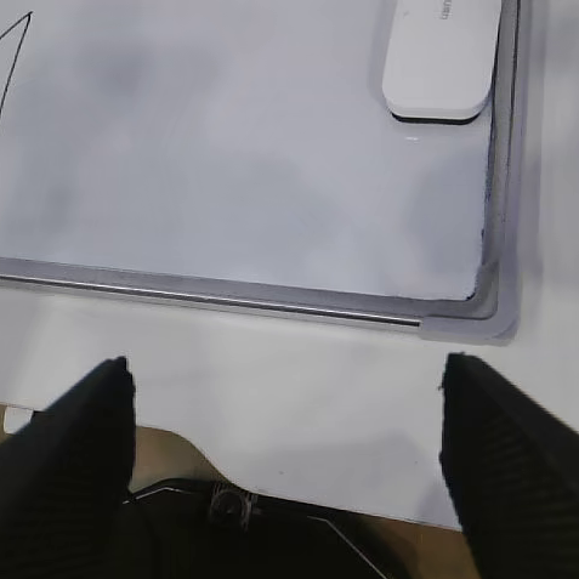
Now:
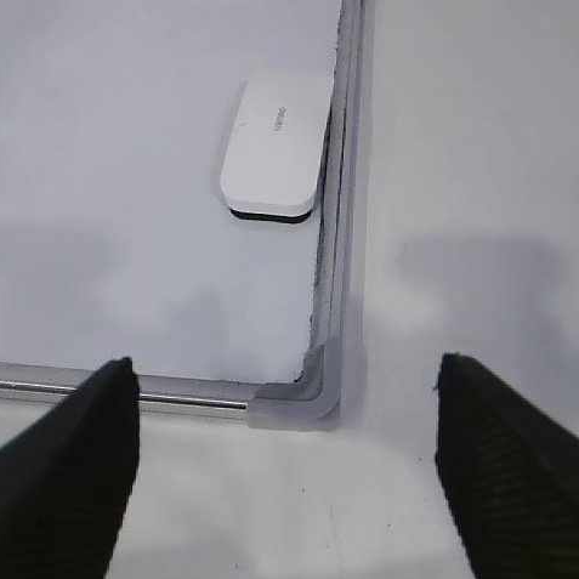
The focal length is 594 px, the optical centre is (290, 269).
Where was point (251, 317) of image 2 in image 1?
[420, 231]
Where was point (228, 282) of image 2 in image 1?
[394, 194]
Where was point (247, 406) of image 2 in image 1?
[420, 323]
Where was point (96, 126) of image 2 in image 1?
[246, 23]
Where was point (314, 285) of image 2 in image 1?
[486, 197]
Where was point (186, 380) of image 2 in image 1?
[359, 295]
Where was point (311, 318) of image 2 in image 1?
[483, 232]
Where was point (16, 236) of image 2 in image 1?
[187, 151]
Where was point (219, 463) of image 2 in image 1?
[394, 372]
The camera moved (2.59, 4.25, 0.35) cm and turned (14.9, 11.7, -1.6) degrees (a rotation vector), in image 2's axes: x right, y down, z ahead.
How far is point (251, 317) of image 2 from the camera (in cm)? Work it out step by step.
In image 1: (420, 231)
Lens distortion: small
Without the rotation = (420, 231) rotated by (-14.9, -11.7, 1.6) degrees = (296, 389)
Disparity in y = 389 - 317 = 72 px
Pixels from centre = 389 - 269 = 120 px
Depth = (focal length * move down - pixels from centre * move ahead) / disparity = (594 * 4.25 - 120 * 0.35) / 72 = (2524.5 - 42) / 72 = 2482.5 / 72 = 34.5 cm
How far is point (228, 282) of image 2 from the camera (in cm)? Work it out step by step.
In image 1: (394, 194)
Lens distortion: small
Without the rotation = (394, 194) rotated by (-14.9, -11.7, 1.6) degrees = (271, 351)
Disparity in y = 351 - 282 = 69 px
Pixels from centre = 351 - 269 = 82 px
Depth = (focal length * move down - pixels from centre * move ahead) / disparity = (594 * 4.25 - 82 * 0.35) / 69 = (2524.5 - 28.7) / 69 = 2495.8 / 69 = 36.2 cm
